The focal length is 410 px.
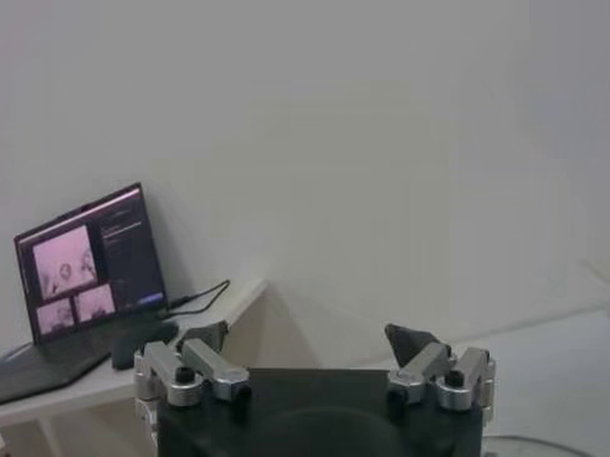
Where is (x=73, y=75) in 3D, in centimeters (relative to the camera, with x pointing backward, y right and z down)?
(-80.0, -46.3, -30.7)

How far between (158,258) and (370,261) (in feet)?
1.328

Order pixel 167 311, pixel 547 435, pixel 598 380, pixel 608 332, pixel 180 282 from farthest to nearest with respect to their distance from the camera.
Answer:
1. pixel 180 282
2. pixel 167 311
3. pixel 608 332
4. pixel 598 380
5. pixel 547 435

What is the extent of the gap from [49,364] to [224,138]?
481 mm

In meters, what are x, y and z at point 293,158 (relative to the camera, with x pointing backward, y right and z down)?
(-0.723, -0.020, -0.124)

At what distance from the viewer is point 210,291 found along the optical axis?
0.789 m

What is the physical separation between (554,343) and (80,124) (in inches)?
36.65

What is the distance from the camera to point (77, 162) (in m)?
0.835

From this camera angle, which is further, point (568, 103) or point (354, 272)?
point (354, 272)

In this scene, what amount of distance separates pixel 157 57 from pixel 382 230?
52.0cm

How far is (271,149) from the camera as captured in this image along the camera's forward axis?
0.729 metres

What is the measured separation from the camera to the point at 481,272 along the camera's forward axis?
677mm

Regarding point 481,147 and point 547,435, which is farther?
point 481,147

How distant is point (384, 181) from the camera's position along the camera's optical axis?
0.691 meters

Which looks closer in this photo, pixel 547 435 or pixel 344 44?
pixel 547 435

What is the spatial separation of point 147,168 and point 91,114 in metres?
0.162

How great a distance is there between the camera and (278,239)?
0.756 m

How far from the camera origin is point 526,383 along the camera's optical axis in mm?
539

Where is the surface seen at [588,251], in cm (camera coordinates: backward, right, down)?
(-63.1, 43.2, 3.5)

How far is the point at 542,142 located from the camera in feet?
2.042

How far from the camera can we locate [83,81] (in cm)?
79.7

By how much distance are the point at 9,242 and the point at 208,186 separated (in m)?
0.532

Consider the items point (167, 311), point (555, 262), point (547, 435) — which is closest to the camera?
point (547, 435)
